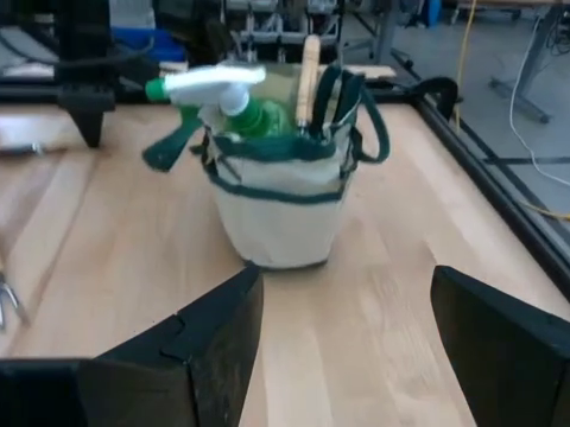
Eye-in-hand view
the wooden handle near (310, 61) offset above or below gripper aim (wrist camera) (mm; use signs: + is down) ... -67
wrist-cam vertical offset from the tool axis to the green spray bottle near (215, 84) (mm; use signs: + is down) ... -47
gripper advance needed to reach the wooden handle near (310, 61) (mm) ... 323
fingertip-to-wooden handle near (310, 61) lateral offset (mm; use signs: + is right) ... -9
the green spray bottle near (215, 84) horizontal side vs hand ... left
